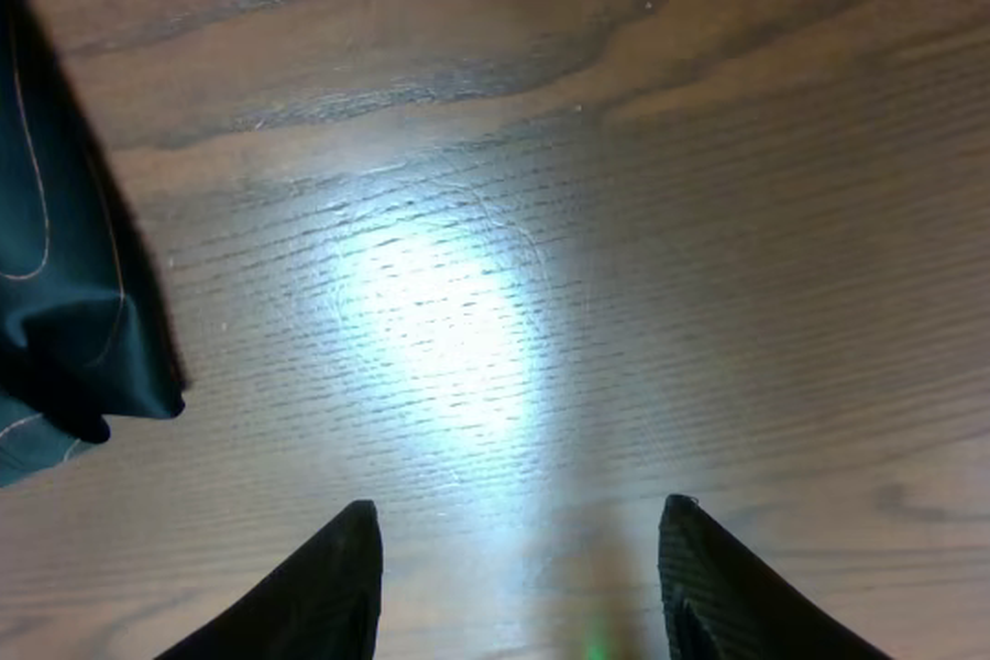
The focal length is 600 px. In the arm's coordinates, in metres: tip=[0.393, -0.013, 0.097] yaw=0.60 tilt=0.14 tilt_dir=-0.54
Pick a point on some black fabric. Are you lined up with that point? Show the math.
Black fabric: pixel (55, 358)
Where the gripper would land: (498, 255)
Offset right in the image ≈ -0.146 m
Offset up in the image ≈ -0.032 m
Image right, in the arm's axes = (cos(yaw), sin(yaw)) = (cos(0.60), sin(0.60)) = (0.825, 0.565)
Image up, in the arm's axes = (-sin(yaw), cos(yaw)) = (-0.565, 0.825)
Move = offset right * image right + offset up * image up = -0.146 * (0.825, 0.565) + (-0.032) * (-0.565, 0.825) = (-0.102, -0.109) m
Goal = tip + move = (0.393, -0.013) + (-0.102, -0.109) = (0.291, -0.122) m
Length of the move = sqrt((-0.102)^2 + (-0.109)^2) = 0.149 m
Lined up (within 0.02 m)? 0.149 >= 0.02, so no
